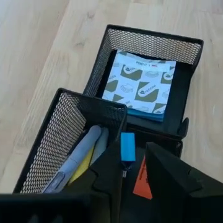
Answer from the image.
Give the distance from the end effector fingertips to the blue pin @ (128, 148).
Around 15mm.

